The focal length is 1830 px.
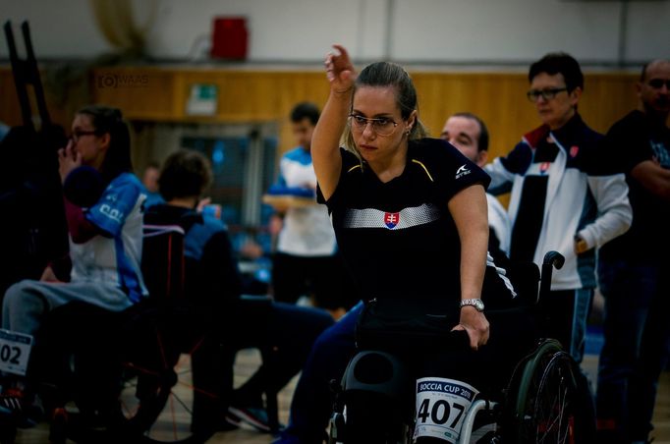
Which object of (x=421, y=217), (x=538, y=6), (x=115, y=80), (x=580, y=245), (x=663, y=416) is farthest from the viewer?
(x=538, y=6)

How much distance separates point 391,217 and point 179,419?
11.9 feet

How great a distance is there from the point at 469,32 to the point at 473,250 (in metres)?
12.0

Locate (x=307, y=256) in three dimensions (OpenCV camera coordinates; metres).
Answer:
(-0.16, 0.20, 10.26)

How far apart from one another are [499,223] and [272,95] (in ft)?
34.1

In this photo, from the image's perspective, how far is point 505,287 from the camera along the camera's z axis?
449 cm

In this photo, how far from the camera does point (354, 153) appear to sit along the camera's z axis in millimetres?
4441

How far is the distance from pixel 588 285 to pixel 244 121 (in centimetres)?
1154

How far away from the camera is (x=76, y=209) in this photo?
6113mm

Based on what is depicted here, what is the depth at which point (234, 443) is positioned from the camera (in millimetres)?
6816

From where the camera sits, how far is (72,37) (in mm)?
17031

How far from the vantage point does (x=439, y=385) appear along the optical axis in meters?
3.89

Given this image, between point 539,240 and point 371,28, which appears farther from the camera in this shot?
point 371,28

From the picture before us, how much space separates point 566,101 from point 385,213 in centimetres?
204

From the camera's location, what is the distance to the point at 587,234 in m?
5.83

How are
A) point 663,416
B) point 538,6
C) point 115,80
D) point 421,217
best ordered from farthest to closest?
point 538,6 > point 115,80 > point 663,416 > point 421,217

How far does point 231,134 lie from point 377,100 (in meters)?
13.4

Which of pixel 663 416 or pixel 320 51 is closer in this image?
pixel 663 416

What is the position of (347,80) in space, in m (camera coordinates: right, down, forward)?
(0.03, -0.31, 4.05)

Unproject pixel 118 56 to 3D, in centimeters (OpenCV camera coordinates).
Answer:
(-200, -152, 1687)

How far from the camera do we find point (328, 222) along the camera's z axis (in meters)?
10.5

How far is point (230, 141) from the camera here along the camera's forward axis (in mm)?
17547
